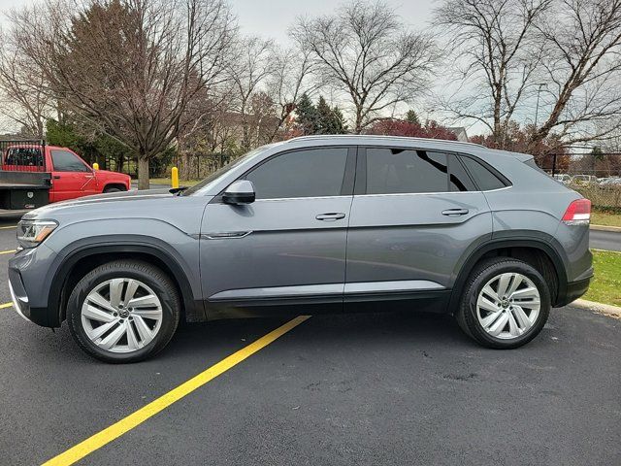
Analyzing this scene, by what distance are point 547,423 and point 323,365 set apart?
1519 mm

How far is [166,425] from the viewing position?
2.64 m

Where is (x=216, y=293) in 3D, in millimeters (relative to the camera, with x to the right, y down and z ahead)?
(-701, 454, 3398)

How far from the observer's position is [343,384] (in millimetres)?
3154

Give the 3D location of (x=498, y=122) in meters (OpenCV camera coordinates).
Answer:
(5.62, -3.30, 13.60)

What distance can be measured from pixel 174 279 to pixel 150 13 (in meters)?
12.6

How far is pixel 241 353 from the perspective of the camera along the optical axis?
3.63 m

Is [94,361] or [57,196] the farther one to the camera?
[57,196]

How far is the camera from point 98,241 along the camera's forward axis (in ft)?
10.7

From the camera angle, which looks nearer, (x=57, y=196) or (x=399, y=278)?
(x=399, y=278)

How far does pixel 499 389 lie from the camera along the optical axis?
3.12 m

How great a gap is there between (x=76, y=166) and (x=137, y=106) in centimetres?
316

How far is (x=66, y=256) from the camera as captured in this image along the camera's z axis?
10.7 feet

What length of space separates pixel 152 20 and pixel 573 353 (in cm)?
1390

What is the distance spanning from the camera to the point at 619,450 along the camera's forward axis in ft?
8.05

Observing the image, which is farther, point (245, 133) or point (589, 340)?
point (245, 133)

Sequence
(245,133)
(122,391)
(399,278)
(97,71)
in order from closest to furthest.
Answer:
(122,391), (399,278), (97,71), (245,133)

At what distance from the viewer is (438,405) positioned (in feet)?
9.53

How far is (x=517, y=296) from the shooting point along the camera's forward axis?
372 cm

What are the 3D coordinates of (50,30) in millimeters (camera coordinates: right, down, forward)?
(-7928, -6180, 13875)

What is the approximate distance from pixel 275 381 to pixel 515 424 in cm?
155

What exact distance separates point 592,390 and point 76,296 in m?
3.68

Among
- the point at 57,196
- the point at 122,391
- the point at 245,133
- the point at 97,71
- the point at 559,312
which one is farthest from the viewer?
the point at 245,133
